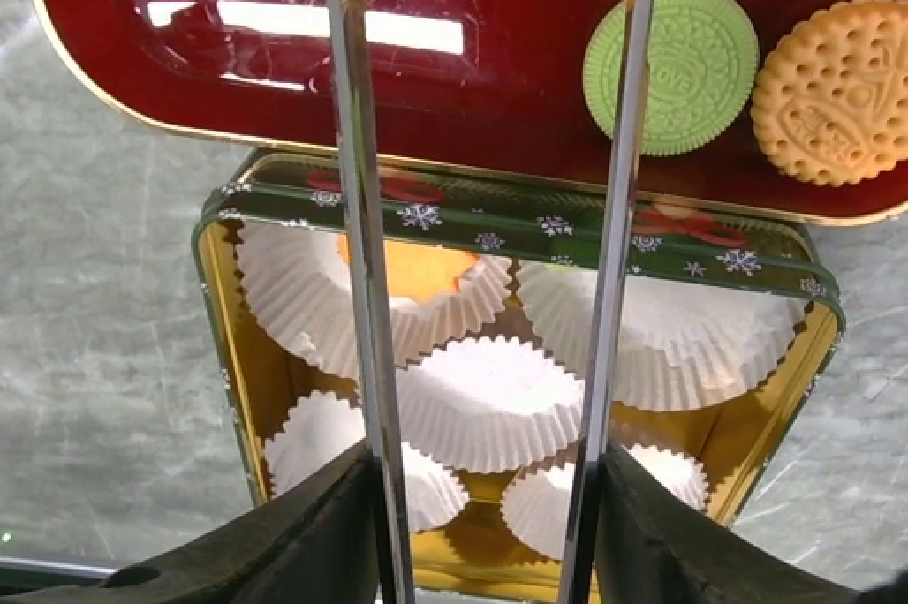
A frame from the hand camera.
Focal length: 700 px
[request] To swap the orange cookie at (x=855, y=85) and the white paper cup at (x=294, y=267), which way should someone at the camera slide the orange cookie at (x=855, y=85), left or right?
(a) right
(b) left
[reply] b
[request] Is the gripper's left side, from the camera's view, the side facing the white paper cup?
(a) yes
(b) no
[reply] a
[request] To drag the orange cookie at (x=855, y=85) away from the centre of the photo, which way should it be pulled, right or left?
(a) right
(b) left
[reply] a
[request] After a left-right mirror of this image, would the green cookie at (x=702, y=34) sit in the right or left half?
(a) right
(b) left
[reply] b
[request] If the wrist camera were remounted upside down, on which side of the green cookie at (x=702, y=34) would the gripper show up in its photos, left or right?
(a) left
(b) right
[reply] b
